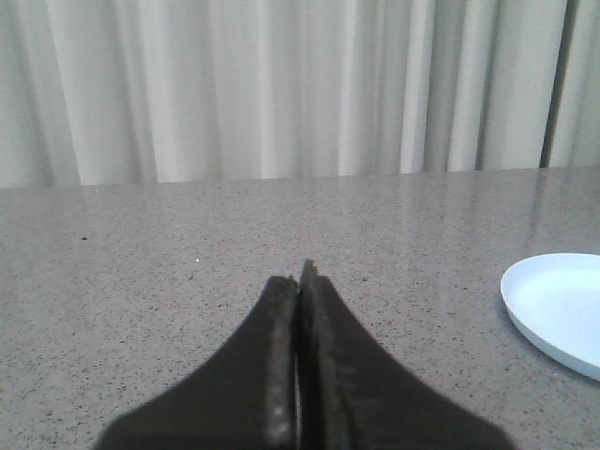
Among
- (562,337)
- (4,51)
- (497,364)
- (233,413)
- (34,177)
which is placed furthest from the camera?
(34,177)

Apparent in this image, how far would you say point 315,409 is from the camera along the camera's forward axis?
0.269 feet

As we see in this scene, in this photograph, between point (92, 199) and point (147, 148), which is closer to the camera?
point (92, 199)

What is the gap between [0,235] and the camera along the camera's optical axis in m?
0.601

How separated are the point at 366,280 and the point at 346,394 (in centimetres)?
41.5

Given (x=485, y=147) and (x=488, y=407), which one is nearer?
(x=488, y=407)

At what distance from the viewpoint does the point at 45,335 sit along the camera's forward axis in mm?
405

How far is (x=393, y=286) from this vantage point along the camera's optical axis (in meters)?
0.463

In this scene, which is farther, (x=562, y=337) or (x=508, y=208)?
(x=508, y=208)

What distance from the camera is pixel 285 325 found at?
0.092m

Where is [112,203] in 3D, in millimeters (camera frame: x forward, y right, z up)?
(698, -285, 0)

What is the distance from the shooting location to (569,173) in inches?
30.56

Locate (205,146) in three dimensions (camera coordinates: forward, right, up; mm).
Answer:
(775, -160, 97)

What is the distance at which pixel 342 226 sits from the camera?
603 mm

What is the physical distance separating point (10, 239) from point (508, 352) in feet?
1.917

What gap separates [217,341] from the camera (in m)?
0.392

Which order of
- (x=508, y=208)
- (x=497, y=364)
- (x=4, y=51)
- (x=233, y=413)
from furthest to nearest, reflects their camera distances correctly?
(x=4, y=51), (x=508, y=208), (x=497, y=364), (x=233, y=413)

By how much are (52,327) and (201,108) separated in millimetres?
433

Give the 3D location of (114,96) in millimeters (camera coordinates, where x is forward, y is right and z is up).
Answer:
(738, -297, 172)

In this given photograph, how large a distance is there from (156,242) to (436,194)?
413mm

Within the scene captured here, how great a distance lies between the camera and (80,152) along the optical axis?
74.7cm

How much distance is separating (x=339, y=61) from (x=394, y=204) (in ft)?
0.803

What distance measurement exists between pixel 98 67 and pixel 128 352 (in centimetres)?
49.9
